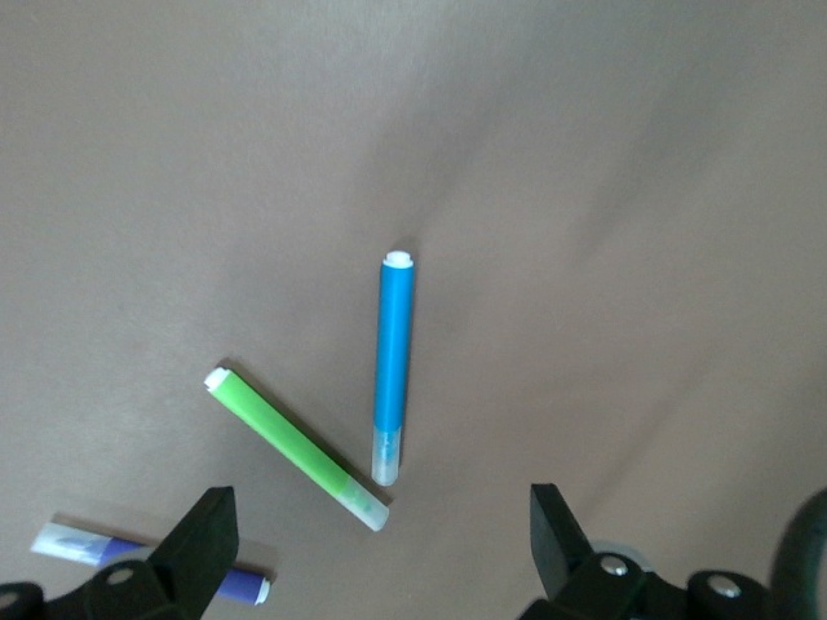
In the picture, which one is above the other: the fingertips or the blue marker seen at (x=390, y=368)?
The blue marker seen at (x=390, y=368)
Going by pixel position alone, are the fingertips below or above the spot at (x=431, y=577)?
Above
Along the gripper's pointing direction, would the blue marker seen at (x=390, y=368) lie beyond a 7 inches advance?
Nope
